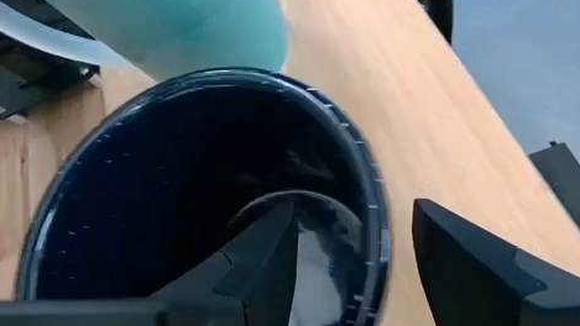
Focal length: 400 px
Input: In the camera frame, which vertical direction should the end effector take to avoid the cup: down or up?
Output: up
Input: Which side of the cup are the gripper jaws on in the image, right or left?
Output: right
